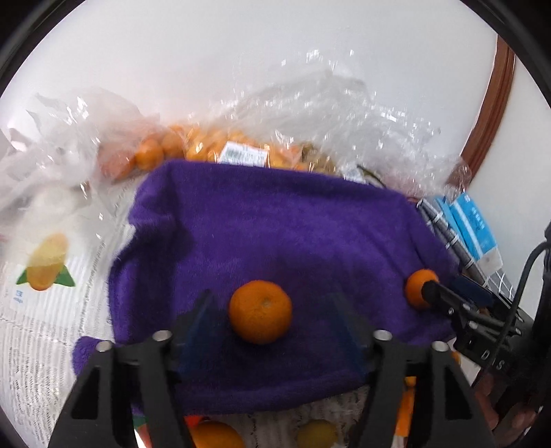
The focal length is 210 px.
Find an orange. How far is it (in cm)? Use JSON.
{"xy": [261, 308], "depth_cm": 11.8}
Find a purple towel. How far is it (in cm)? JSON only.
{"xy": [217, 227], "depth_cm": 18.8}
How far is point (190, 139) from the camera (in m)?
0.251
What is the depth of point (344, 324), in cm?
8.6
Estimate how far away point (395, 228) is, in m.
0.261
